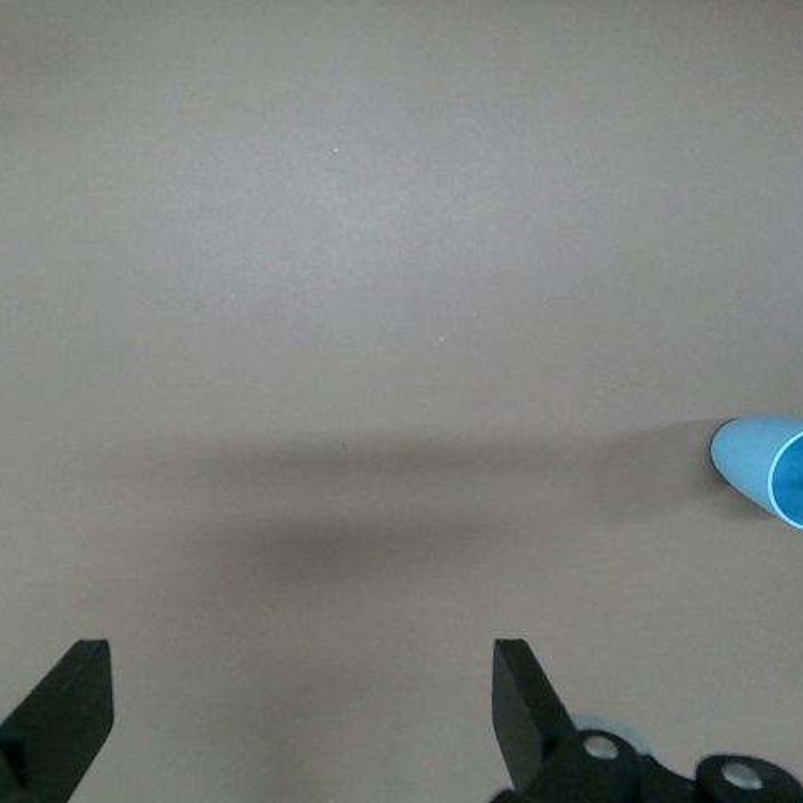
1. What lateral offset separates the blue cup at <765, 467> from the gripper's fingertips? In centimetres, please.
32.0 centimetres to the right.
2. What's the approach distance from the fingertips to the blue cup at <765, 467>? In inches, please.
12.2 inches.
